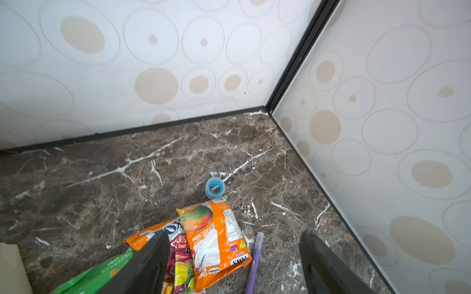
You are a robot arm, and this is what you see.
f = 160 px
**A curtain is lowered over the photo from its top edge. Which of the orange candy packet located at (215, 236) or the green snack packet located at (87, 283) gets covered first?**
The orange candy packet

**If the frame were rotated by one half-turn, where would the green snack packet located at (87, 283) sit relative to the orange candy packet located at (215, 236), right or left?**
Right

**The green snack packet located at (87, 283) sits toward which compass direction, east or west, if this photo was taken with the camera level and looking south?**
East

